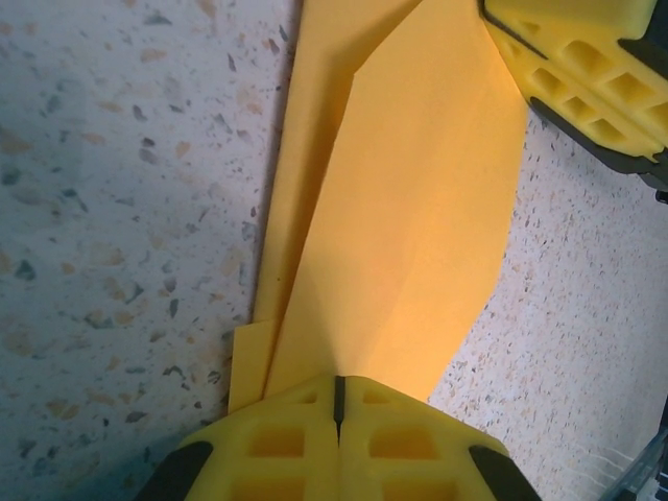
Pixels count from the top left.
(1) Which lies at the greater depth: the point at (612,109) or the point at (598,210)?
(A) the point at (598,210)
(B) the point at (612,109)
Solution: A
(2) distance from the point at (598,210) to the point at (94,374)?
(A) 8.6 inches
(B) 24.7 inches
(C) 14.6 inches
Solution: A
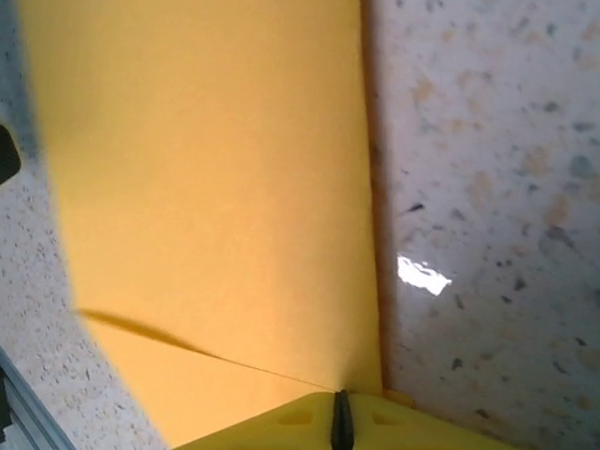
(3) Which lies at the greater depth: the point at (282,291) or the point at (574,409)?
(A) the point at (282,291)
(B) the point at (574,409)
Solution: A
(4) distance from the point at (538,113) to the point at (491,241)?
Solution: 0.8 inches
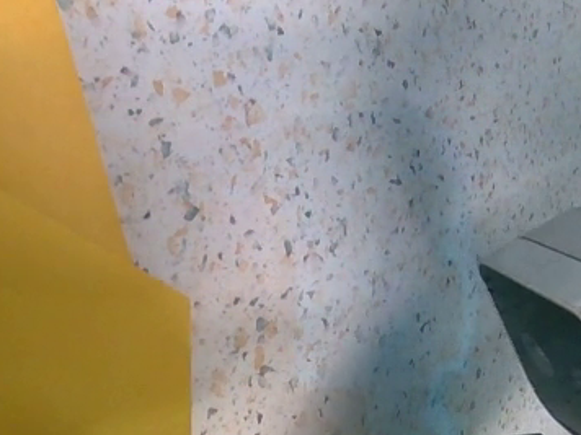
(5) Which lies at the greater depth: the point at (278,321) or the point at (451,382)?
(A) the point at (451,382)
(B) the point at (278,321)
Solution: A
(6) distance from the point at (240,365) to the point at (381,194)?
(A) 2.2 inches
(B) 1.1 inches
Solution: A
